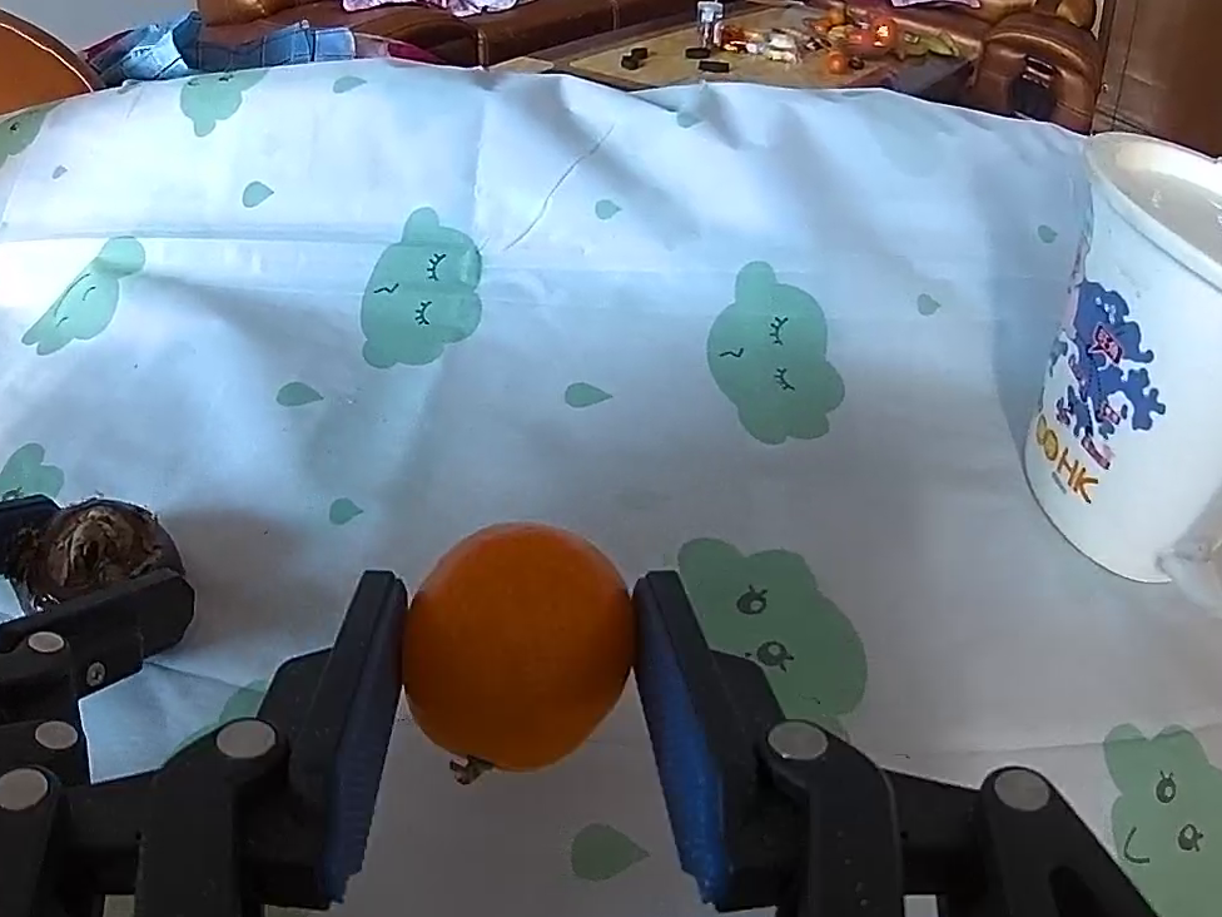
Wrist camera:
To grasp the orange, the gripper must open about 3 cm.
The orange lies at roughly 10 cm from the camera.
